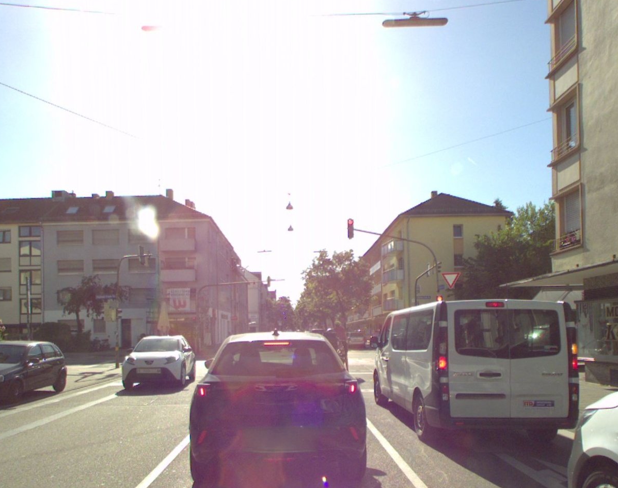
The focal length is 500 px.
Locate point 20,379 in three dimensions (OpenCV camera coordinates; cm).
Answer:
(-687, 313, 1119)

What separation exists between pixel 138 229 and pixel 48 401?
3812cm

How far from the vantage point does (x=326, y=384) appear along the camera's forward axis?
465 centimetres

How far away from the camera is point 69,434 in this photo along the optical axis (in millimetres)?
7282

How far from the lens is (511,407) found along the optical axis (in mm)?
6207

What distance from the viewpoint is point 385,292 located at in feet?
191

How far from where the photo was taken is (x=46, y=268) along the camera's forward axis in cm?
4663

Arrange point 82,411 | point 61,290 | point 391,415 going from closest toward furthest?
1. point 391,415
2. point 82,411
3. point 61,290

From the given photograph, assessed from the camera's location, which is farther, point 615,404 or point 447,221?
point 447,221

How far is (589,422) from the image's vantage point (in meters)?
3.38

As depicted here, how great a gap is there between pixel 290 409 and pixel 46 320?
48.5 metres

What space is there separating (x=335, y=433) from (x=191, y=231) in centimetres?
4498

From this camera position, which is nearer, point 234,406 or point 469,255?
point 234,406

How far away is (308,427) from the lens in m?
4.62

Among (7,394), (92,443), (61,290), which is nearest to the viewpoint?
(92,443)

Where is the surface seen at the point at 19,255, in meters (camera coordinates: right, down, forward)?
(-27.93, 1.05, 47.17)

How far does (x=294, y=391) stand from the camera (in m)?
4.57

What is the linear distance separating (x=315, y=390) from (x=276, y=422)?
0.49 m

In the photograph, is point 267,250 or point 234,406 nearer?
point 234,406

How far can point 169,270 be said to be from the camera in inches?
1800

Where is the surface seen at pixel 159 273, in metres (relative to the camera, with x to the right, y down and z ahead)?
(-14.33, 2.82, 46.93)

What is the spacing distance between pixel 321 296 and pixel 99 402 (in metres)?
48.5

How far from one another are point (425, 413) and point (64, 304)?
36943mm
